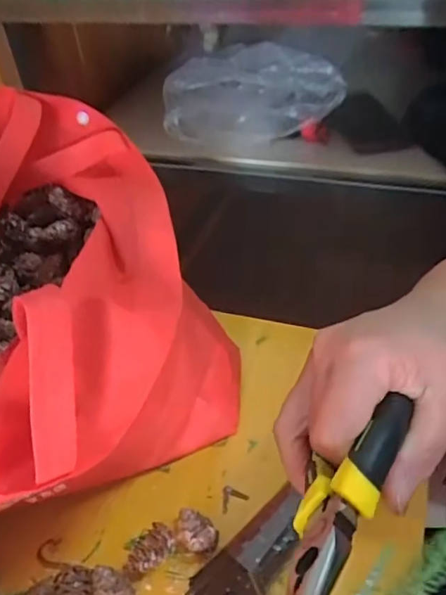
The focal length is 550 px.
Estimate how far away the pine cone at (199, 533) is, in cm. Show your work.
Edge pixels: (196, 510), (196, 554)
Actual size: about 3.0 cm
Size in the image = 554 - 510 = 44 px
Depth = focal length * actual size / size in the image = 550 * 3.0 / 44 = 37.5 cm
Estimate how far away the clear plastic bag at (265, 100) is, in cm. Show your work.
Edge pixels: (163, 103), (346, 82)
Actual size: about 23.4 cm
Size in the image = sqrt((346 - 163)^2 + (103 - 82)^2) = 184 px
Depth = focal length * actual size / size in the image = 550 * 23.4 / 184 = 69.9 cm
